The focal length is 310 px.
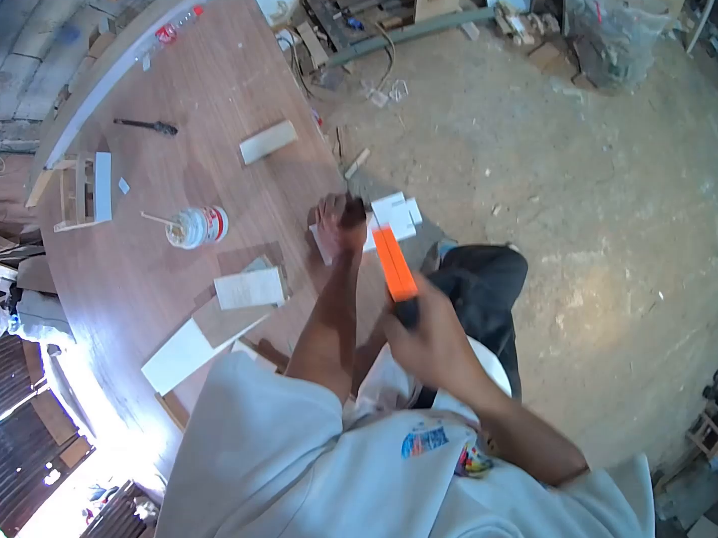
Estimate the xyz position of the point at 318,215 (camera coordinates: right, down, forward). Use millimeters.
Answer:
(-75, -99, 566)

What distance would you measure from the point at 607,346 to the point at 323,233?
67.69 inches

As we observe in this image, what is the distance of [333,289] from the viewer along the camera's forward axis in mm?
441

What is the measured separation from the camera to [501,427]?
0.258m

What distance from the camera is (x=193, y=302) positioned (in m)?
0.691

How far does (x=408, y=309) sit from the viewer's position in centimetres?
27.7

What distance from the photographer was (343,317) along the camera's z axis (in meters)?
0.407

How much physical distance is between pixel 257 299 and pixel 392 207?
315mm

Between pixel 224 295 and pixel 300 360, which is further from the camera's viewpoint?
pixel 224 295

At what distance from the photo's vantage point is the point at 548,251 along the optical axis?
4.121 ft

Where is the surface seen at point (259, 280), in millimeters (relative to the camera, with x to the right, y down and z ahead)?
(-193, 22, 583)

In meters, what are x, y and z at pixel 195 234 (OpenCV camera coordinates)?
(-0.308, -0.067, 0.525)

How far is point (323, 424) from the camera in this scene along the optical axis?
0.228 metres

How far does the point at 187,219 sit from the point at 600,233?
1678mm

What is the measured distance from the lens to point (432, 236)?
133.3 cm

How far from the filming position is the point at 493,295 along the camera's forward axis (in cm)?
49.4

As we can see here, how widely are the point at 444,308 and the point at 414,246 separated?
1089 millimetres

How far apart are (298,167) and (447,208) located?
0.895 metres

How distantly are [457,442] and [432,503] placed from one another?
0.085 metres
